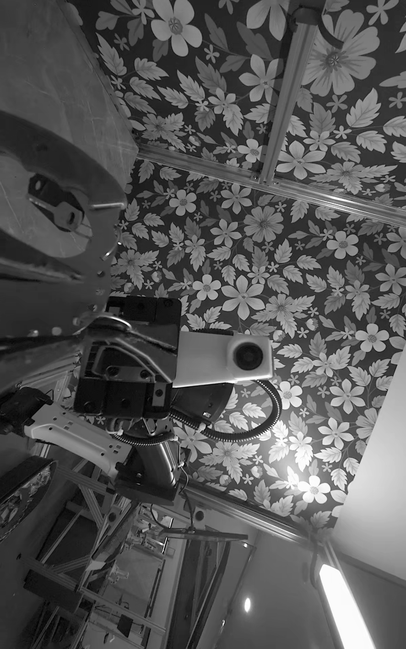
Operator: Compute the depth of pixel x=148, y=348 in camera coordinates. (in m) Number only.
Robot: 0.146
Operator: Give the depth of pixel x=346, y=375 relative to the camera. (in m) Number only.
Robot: 0.711
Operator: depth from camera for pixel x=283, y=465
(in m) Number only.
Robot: 0.727
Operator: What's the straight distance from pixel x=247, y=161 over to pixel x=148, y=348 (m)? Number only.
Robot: 0.734
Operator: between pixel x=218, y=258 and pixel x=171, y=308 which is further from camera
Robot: pixel x=218, y=258
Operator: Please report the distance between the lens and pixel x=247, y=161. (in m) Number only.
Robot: 0.682
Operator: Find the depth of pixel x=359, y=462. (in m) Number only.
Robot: 0.705
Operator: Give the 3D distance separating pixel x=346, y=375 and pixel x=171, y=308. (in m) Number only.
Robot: 0.712
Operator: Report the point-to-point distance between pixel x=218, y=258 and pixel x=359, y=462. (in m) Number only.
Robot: 0.765
